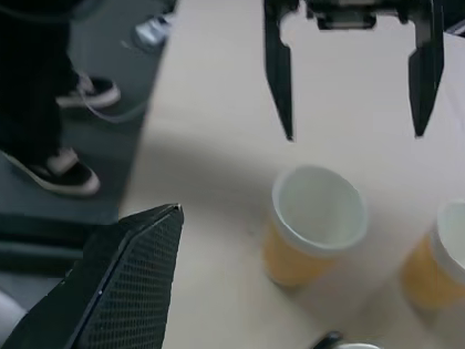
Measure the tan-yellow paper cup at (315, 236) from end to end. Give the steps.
Real size: about 9.3 cm
Opposite edges: (308, 281), (326, 169)
Size in the image = sqrt((326 - 308)^2 + (281 - 169)^2) = 113 px
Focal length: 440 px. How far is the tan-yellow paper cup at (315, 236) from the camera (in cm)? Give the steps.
Depth = focal length * real size / size in the image = 440 * 9.3 / 113 = 36.2 cm
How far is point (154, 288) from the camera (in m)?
0.083
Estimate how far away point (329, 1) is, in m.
0.236
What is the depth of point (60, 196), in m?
1.122
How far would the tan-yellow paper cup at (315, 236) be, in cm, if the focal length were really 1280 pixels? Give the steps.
Depth = focal length * real size / size in the image = 1280 * 9.3 / 113 = 105.3 cm
